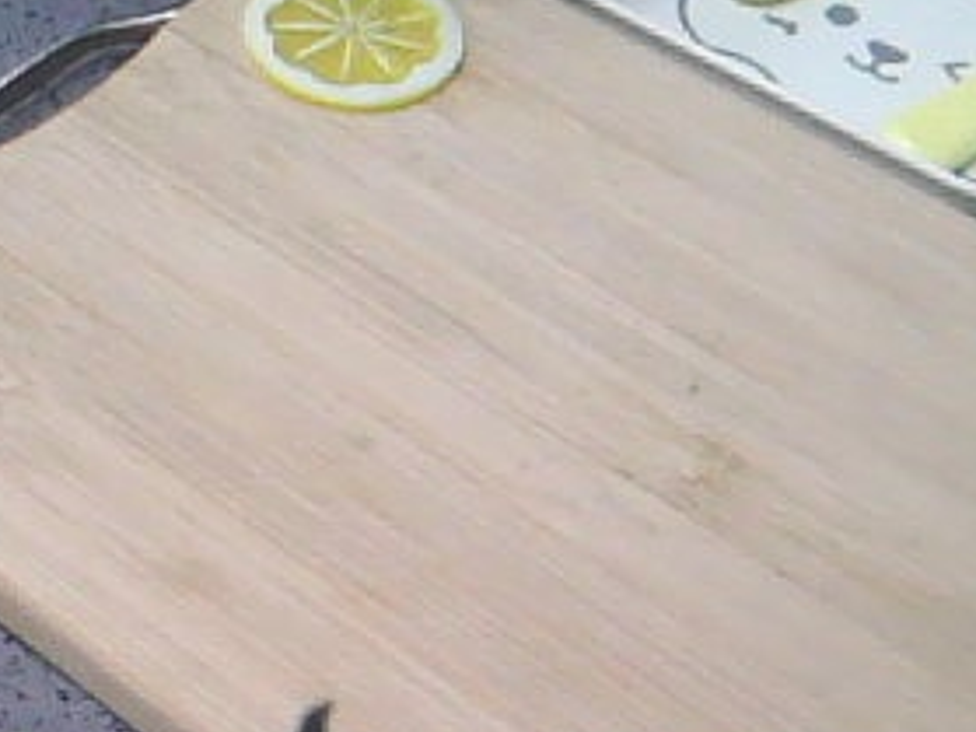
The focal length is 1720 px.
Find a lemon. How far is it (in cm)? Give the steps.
Location: (351, 33)
Endpoints: (246, 35), (463, 35)
Span in pixels = 463 - 246 = 217 px
Real span ~ 5.7 cm
Depth = focal length * real span / span in pixels = 1720 * 5.7 / 217 = 45.2 cm
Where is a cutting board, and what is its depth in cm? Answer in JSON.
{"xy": [834, 628], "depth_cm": 35.0}
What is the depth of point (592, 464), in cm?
37.2
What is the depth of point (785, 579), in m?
0.357
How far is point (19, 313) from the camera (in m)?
0.387
